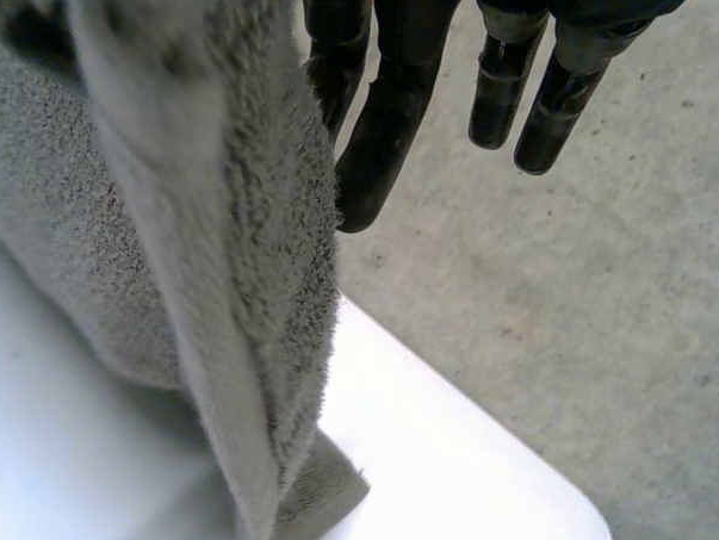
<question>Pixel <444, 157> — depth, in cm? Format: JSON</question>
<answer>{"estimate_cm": 63.6}</answer>
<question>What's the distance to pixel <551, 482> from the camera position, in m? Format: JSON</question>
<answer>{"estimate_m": 0.592}</answer>
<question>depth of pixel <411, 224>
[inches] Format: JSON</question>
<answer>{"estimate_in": 26.0}</answer>
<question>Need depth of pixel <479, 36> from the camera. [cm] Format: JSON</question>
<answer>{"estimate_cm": 60.4}</answer>
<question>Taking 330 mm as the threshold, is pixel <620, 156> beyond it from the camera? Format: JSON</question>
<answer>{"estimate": true}</answer>
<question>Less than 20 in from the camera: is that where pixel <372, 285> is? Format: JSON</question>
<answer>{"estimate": false}</answer>
